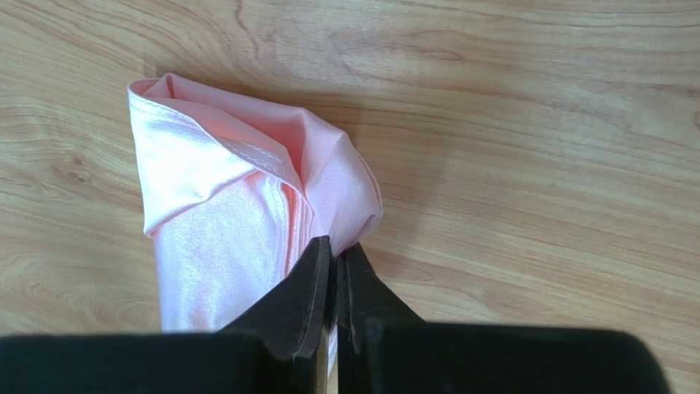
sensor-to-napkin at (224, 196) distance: 20 centimetres
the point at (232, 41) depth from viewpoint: 19 centimetres
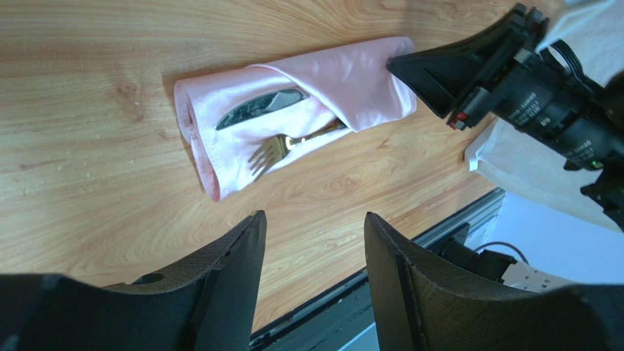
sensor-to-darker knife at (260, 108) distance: 24 centimetres
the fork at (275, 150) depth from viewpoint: 28 centimetres
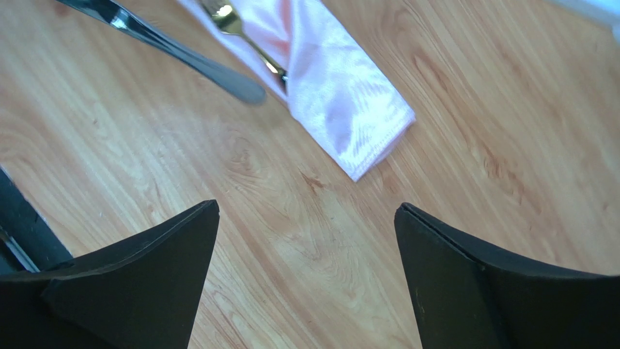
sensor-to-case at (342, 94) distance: 28 centimetres
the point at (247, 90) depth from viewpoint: 28 centimetres
